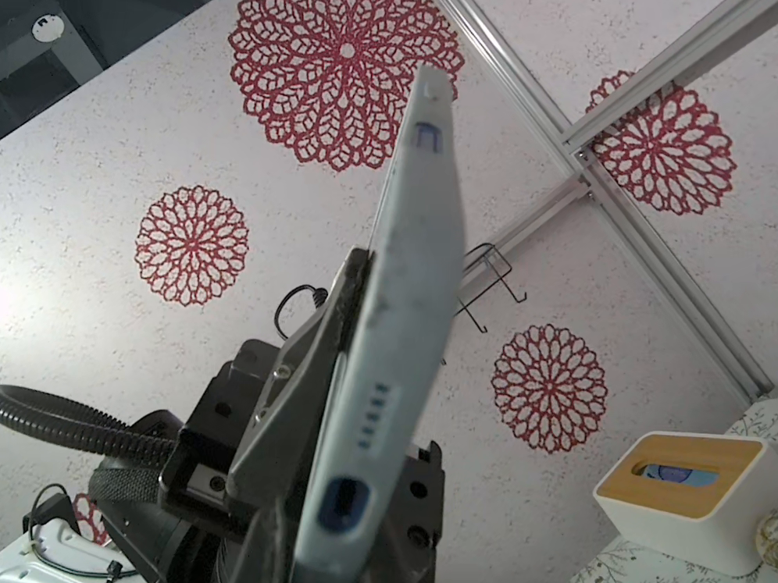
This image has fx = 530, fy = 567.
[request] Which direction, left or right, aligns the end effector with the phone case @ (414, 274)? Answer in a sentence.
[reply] Aligning the TCP with the phone case requires a shift to the right.
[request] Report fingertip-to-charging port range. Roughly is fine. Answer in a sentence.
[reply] The charging port sits 3 centimetres from the gripper's fingertips.
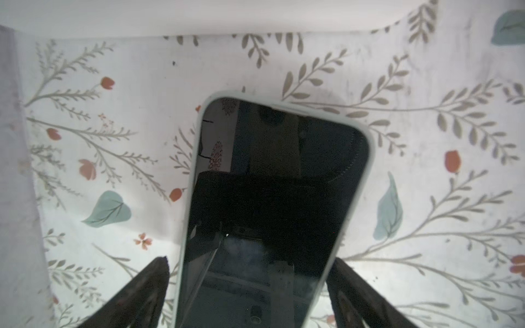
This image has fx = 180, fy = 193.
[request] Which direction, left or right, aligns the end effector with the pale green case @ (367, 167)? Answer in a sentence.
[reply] Aligning the TCP with the pale green case @ (367, 167) requires a shift to the right.
